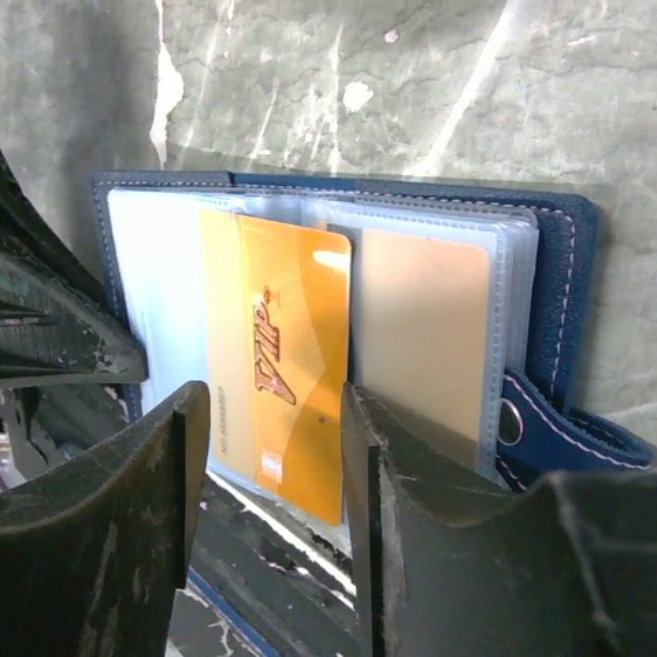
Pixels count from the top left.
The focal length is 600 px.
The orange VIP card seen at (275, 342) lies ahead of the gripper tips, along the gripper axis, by 20 mm.
